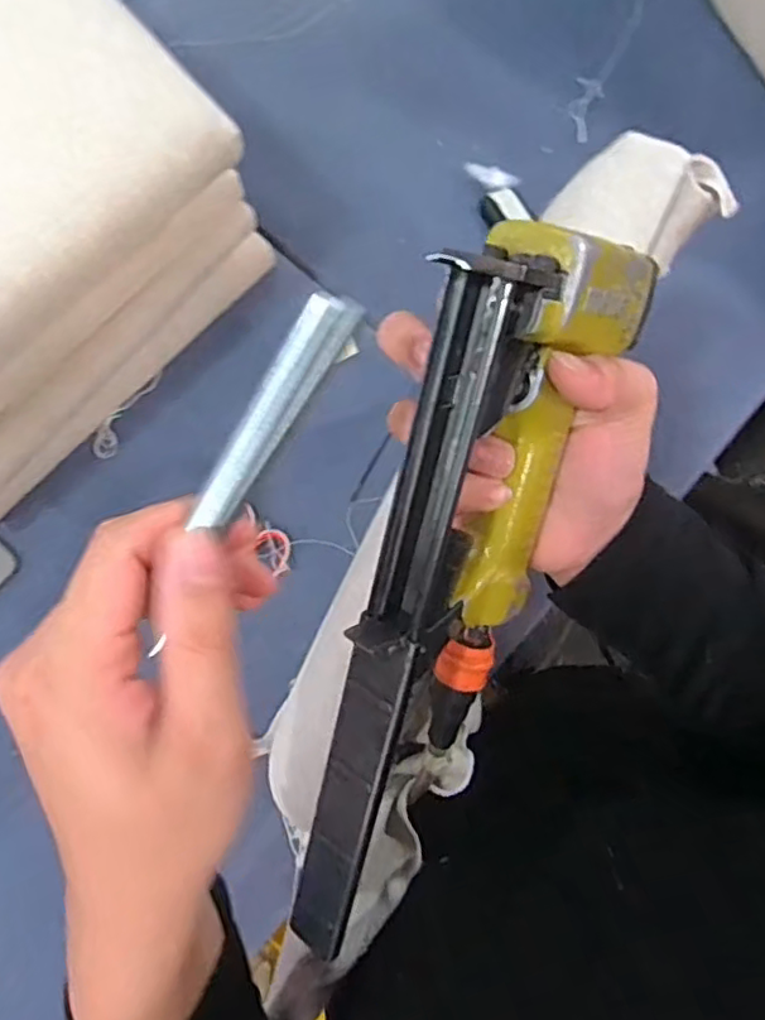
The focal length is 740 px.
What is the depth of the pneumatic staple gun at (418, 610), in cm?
30.3
